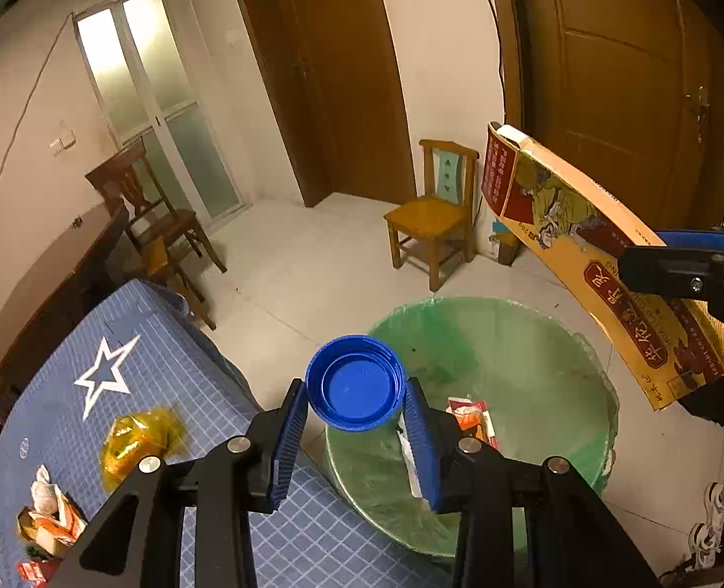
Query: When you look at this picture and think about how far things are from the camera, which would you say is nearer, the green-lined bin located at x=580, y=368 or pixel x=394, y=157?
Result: The green-lined bin located at x=580, y=368
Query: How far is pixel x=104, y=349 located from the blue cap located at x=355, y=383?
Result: Approximately 42.4 cm
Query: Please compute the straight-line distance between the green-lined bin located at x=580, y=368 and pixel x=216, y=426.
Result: Approximately 32.1 cm
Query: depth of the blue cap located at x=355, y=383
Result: Approximately 11.7 cm
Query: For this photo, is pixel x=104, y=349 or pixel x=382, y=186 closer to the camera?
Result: Pixel x=104, y=349
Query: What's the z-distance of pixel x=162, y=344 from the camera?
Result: Approximately 30.6 cm
